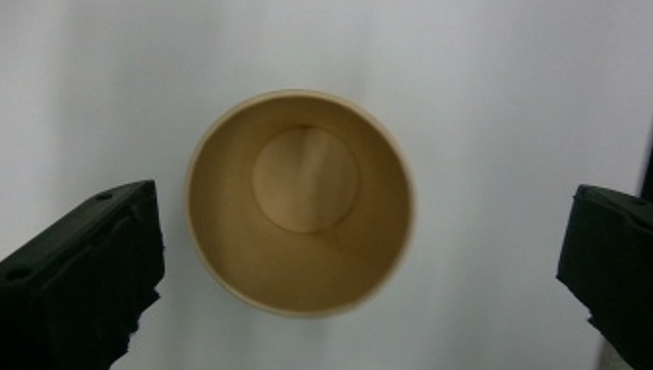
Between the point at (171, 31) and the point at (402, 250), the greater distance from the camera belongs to the point at (171, 31).
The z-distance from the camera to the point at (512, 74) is 8 inches.
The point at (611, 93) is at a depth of 8 inches.
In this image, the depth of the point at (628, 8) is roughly 8 inches.
